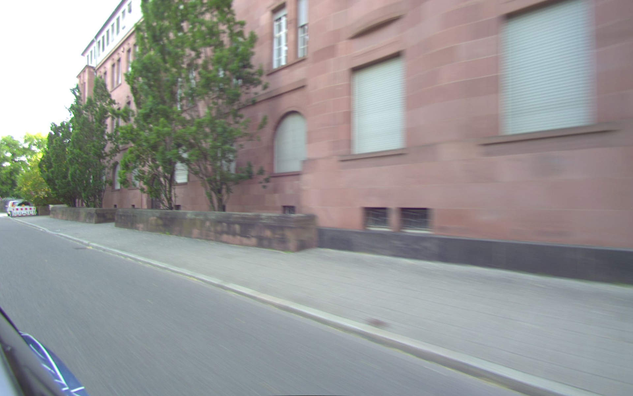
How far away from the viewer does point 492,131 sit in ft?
20.9

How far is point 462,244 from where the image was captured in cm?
643

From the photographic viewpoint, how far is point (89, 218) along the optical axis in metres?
23.1

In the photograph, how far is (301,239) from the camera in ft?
28.6

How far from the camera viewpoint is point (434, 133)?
7.00 metres

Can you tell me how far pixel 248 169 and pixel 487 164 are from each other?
8.72m

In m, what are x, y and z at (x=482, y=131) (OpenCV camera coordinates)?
(3.34, -1.24, 6.44)

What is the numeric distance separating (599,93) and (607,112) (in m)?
0.32

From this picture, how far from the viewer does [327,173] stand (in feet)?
29.7

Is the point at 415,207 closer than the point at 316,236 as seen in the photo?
Yes

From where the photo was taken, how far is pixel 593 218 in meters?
5.17

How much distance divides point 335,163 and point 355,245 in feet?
7.13

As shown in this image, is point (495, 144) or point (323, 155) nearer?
point (495, 144)

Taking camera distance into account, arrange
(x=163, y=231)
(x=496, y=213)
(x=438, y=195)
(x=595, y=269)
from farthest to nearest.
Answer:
(x=163, y=231) → (x=438, y=195) → (x=496, y=213) → (x=595, y=269)

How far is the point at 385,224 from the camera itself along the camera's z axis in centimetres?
819

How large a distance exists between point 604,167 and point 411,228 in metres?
3.55

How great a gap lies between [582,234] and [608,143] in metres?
1.42

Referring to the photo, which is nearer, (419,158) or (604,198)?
(604,198)

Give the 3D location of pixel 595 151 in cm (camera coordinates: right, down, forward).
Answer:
(444, -68, 515)

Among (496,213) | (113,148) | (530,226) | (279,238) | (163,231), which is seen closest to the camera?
(530,226)

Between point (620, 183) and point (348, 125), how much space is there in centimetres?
555

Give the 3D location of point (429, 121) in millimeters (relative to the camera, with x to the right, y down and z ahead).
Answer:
(2542, -1575, 7071)

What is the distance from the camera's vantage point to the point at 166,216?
1415 cm
